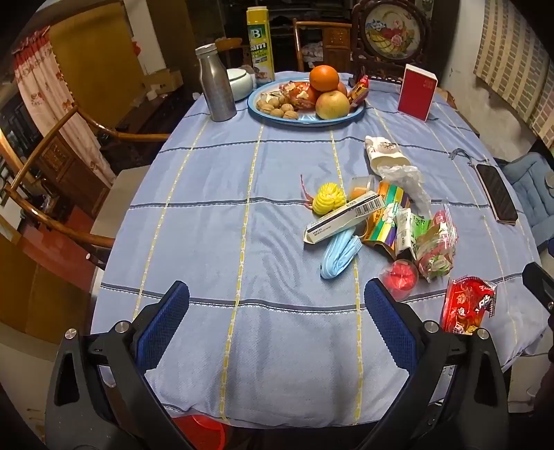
* **the surface at x=304, y=291 distance from the surface at x=293, y=241:** 7.4 centimeters
* **range to the surface at x=344, y=270:** 26.6 centimeters
* **the blue striped tablecloth seen at x=208, y=242 to the surface at x=152, y=318 straight line:** 24.1 centimeters
* **yellow can position in the image:** x=261, y=45
* **metal bottle in view:** yes
